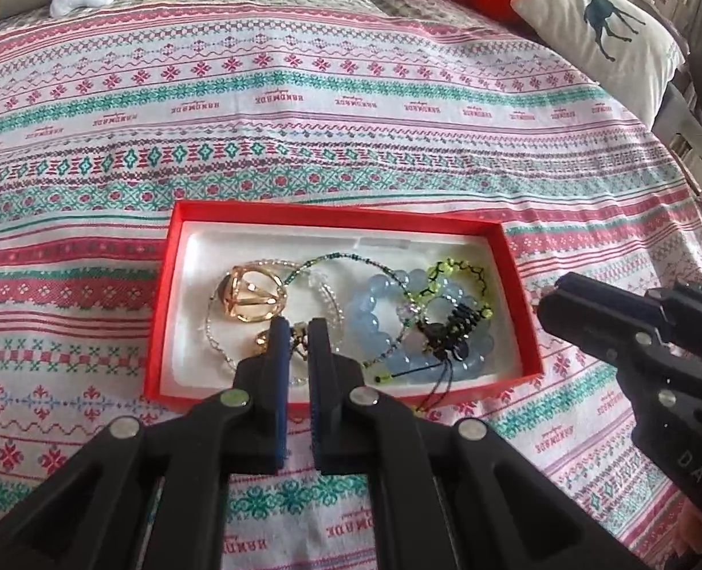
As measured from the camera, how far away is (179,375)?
130 millimetres

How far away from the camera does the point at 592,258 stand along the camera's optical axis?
0.284 m

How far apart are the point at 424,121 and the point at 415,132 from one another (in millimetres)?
22

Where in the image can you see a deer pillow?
(598, 19)

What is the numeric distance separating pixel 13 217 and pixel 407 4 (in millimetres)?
706

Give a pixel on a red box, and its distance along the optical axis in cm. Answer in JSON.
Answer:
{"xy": [340, 216], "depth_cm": 17.3}

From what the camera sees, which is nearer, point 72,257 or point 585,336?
point 585,336

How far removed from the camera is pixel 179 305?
0.141 metres

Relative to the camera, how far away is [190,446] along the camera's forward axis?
0.213 feet

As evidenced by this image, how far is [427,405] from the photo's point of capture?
0.459 feet

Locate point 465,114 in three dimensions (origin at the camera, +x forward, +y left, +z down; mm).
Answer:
(328, -127, -173)

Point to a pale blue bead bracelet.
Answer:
[369,316]

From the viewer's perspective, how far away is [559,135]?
1.161 ft

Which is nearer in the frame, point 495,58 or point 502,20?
point 495,58

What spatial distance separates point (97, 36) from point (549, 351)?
48.8 centimetres

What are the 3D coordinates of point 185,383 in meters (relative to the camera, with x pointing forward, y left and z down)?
(0.129, 0.066, 0.042)

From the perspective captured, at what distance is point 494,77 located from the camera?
358mm

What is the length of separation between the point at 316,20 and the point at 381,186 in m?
0.229

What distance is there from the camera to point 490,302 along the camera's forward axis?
186mm
